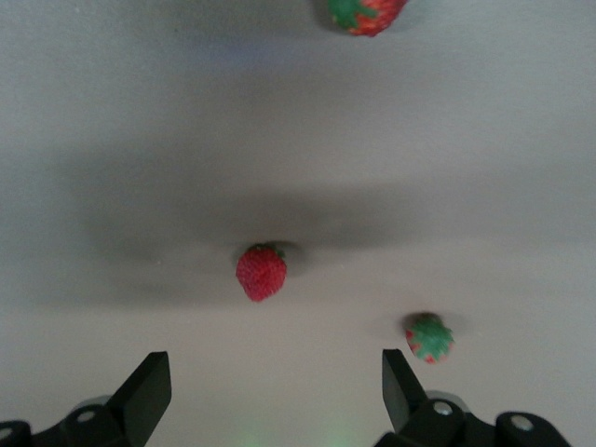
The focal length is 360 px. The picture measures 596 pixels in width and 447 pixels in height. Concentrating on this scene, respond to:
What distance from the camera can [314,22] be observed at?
161 mm

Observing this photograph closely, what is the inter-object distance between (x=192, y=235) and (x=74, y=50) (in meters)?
0.118

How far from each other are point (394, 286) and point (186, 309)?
0.159 metres

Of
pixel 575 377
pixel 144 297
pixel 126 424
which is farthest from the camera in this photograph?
pixel 575 377

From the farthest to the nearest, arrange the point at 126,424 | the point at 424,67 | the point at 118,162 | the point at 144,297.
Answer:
the point at 144,297
the point at 118,162
the point at 424,67
the point at 126,424

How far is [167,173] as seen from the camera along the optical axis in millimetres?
211

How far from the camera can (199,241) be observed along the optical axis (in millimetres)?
240

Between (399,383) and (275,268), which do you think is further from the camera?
(275,268)

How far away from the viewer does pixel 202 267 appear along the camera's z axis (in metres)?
0.253

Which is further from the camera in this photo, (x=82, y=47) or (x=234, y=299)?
(x=234, y=299)

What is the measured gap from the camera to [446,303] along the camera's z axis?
25.9cm

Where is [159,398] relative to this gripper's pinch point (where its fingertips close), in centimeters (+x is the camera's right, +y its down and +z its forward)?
(-4.3, 0.7, -2.6)

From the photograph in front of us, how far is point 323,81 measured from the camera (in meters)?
0.176

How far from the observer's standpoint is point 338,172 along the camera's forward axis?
0.204 meters

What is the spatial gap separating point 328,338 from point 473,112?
0.644 ft

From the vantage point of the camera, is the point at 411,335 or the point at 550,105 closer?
the point at 550,105

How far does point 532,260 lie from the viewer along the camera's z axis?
232mm

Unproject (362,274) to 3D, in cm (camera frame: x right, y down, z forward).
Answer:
(4.3, 3.4, 24.8)

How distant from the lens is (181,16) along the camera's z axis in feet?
0.534

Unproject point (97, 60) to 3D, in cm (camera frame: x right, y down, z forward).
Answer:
(-10.0, -8.1, 17.5)

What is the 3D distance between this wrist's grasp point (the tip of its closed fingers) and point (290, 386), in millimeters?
194

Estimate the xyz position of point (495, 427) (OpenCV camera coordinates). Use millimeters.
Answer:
(54, 56, 99)

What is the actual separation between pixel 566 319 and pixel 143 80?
12.59 inches

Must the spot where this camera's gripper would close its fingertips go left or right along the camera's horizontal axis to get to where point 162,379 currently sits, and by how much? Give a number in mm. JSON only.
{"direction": "left", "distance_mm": 44}

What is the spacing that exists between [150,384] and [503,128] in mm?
199

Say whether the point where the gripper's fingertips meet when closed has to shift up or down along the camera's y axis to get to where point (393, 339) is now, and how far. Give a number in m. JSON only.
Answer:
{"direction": "down", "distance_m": 0.032}

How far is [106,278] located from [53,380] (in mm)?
176
